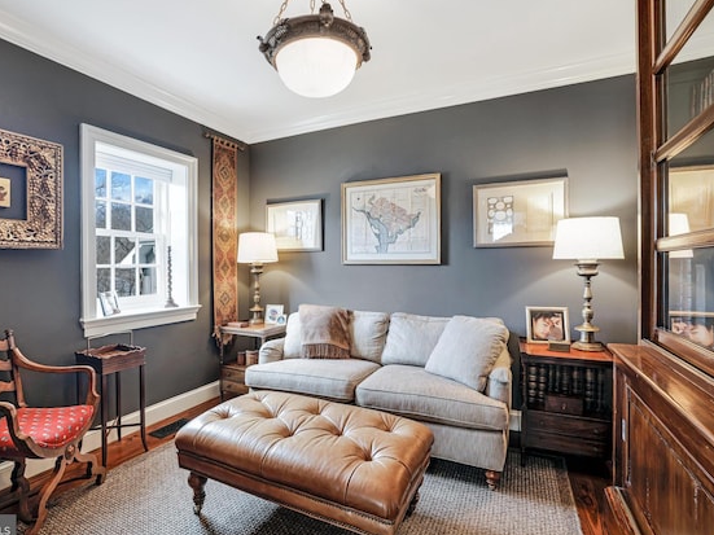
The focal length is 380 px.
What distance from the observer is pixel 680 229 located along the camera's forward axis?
1417mm

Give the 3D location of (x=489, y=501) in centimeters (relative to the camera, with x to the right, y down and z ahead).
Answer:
(69, 123, 204)

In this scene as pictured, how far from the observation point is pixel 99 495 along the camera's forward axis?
2.00 m

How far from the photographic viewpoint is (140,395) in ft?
8.47

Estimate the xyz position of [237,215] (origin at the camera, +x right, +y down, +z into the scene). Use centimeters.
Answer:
(-121, -52, 380)

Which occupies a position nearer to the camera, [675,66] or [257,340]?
[675,66]

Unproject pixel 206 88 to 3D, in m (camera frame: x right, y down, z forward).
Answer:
(-1.19, -1.41, 2.96)

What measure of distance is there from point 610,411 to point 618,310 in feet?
2.26

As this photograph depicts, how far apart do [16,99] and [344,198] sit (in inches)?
91.6

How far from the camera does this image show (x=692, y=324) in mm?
1341

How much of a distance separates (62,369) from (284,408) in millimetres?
1223

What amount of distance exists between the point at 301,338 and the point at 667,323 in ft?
7.35

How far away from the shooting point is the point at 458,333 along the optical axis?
260 cm

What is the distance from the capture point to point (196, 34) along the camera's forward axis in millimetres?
2250

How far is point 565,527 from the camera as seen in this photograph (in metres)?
1.84

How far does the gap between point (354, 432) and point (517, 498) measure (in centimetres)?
103

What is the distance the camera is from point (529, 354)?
2.44 metres

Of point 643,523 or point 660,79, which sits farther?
point 660,79

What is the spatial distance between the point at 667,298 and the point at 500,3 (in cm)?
167

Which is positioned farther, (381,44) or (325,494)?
(381,44)

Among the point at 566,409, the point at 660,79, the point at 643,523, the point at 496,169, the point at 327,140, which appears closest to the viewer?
the point at 643,523

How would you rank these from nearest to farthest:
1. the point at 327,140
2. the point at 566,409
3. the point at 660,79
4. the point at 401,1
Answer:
1. the point at 660,79
2. the point at 401,1
3. the point at 566,409
4. the point at 327,140

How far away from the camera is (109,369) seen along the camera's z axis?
2332 mm
